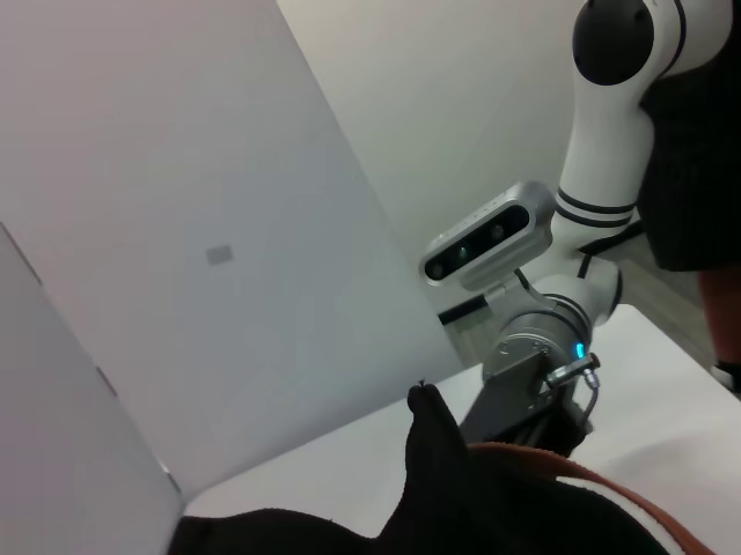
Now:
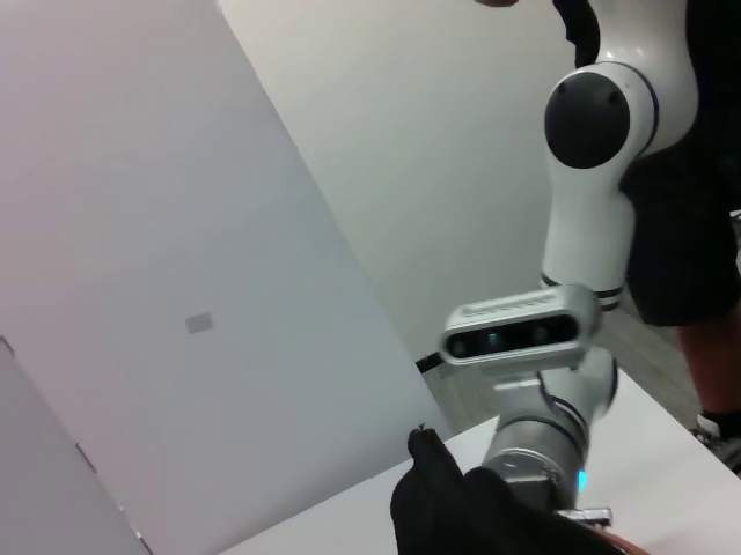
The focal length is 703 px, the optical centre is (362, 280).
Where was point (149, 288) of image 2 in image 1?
[170, 219]
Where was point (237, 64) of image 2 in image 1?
out of view
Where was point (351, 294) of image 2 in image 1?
[368, 230]
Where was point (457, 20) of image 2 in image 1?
out of view
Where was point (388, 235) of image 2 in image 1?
[408, 187]
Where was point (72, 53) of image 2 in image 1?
out of view
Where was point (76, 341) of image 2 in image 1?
[99, 269]
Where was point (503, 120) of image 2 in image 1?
[528, 71]
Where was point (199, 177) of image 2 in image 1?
[219, 108]
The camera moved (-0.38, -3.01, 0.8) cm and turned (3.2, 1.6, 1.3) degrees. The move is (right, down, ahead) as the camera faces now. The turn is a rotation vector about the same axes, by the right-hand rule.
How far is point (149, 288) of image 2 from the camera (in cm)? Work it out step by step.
Match in image 1: (170, 219)
Lens distortion: small
With the camera's turn undone = (170, 219) rotated by (-3.2, -1.6, -1.3) degrees = (148, 263)
Disparity in y = 263 - 288 = -25 px
Pixels from centre = 263 - 280 = -17 px
Depth = (focal length × move down - pixels from centre × move ahead) / disparity = (703 × (-3.01) - (-17) × 0.8) / (-25) = (-2116.03 - (-13.6)) / (-25) = -2102.43 / (-25) = 84.1 cm
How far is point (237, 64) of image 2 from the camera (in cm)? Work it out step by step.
Match in image 1: out of view, so can't triangulate
Depth ≈ 81.2 cm
